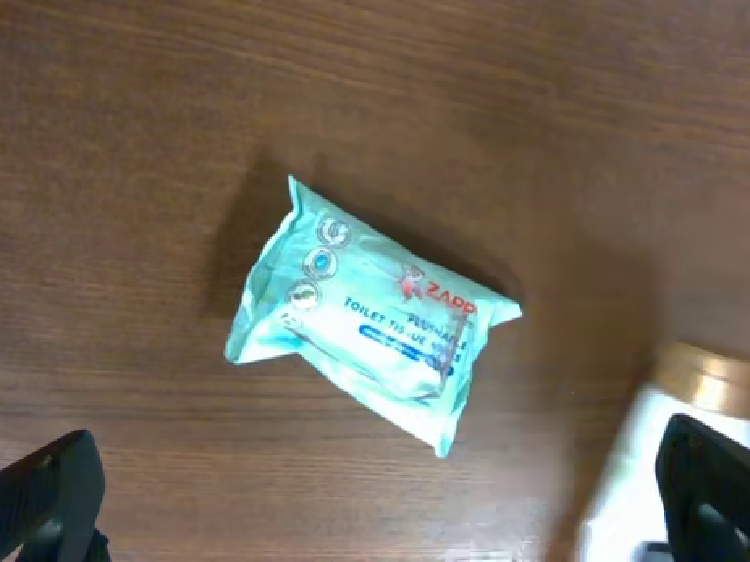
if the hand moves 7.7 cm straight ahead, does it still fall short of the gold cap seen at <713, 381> Yep
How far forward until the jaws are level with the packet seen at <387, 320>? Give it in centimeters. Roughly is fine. It's 12 cm.
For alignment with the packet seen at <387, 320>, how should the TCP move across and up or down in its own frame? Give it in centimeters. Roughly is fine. The alignment correction needed for the packet seen at <387, 320> in gripper coordinates is 1 cm to the right and 4 cm down.
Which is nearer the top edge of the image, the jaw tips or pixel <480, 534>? The jaw tips are closer to the top edge than pixel <480, 534>.
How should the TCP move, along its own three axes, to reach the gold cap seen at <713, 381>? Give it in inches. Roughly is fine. You'd move 8 in to the right, 4 in down and 7 in forward.
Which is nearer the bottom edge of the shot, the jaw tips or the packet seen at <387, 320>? The jaw tips are nearer the bottom of the shot than the packet seen at <387, 320>.
